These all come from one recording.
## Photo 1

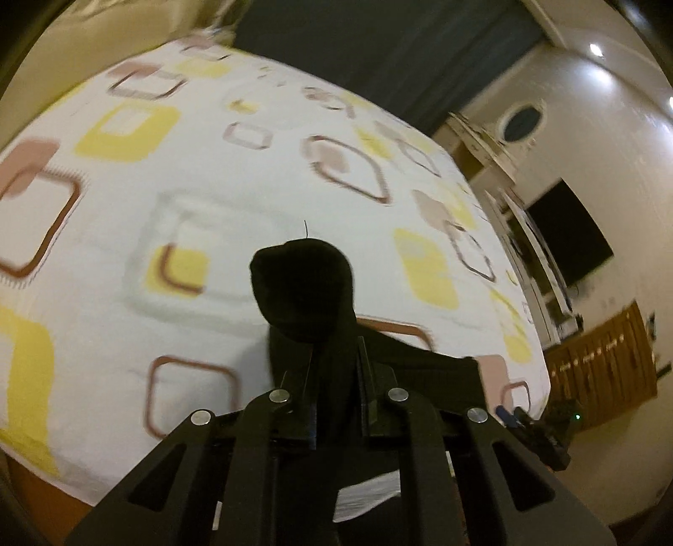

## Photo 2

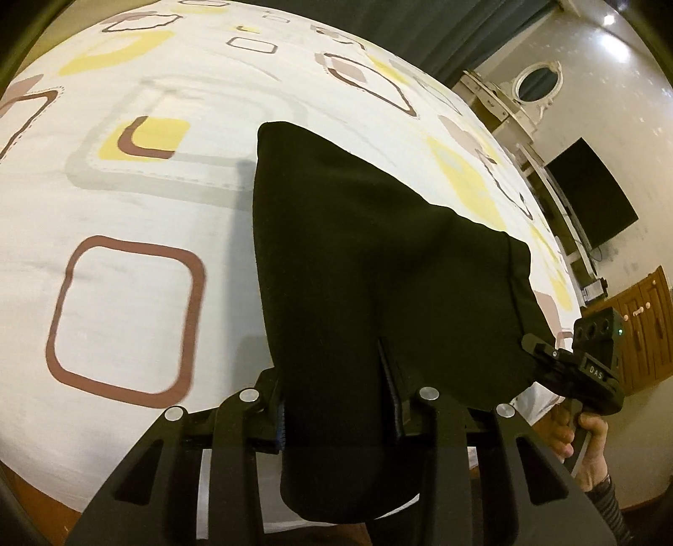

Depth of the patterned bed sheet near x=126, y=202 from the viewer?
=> about 13.3 centimetres
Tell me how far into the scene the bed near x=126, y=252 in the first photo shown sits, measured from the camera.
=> about 25.7 centimetres
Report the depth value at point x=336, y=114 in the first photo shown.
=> about 86.3 centimetres
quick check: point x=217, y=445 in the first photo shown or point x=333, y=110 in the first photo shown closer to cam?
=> point x=217, y=445 in the first photo shown
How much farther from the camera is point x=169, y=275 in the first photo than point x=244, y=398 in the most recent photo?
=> 20.9 centimetres
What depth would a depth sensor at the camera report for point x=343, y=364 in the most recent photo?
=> about 9.7 centimetres
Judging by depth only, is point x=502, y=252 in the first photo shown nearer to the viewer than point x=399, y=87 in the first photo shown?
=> yes
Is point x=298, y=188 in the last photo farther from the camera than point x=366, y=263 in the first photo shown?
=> no
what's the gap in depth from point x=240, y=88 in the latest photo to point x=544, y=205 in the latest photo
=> about 124.4 centimetres
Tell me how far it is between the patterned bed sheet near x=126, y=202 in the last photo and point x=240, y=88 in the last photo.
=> about 22.7 centimetres
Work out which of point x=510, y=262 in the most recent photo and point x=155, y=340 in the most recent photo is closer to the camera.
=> point x=155, y=340 in the most recent photo
